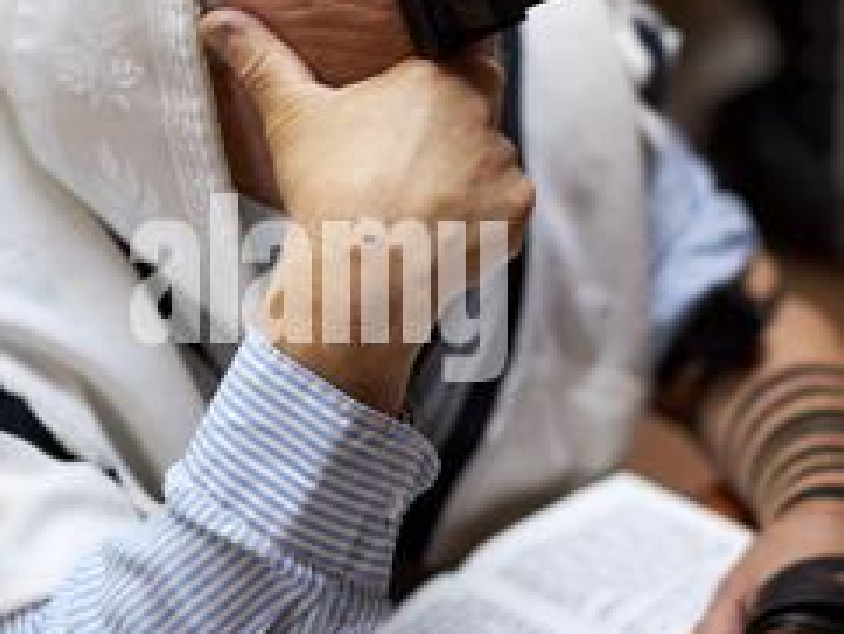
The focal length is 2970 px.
[request] Quick one: depth of the striped blue shirt at (253,593) in m? Format: JSON
[reply] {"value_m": 1.21}
[request] Any idea how far the shirt cuff at (302,467) is from the striped blue shirt at (253,593) in m? Format: JSON
[reply] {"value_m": 0.06}
[request] Give an estimate of the distance between the spot at pixel (376,478) and the spot at pixel (68,71). Use m. Format: JSON
[reply] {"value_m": 0.23}
[request] Estimate how far from the lens the spot at pixel (211,516) is. Use m. Format: JSON
[reply] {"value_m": 1.21}
[request] How far does the shirt cuff lie from the point of view of this shot in m? Format: JSON
[reply] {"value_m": 1.21}
[request] If you measured straight from the spot at pixel (211,516) to the spot at pixel (485,352) with a ruler, what would you get in m? Format: JSON
[reply] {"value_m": 0.27}
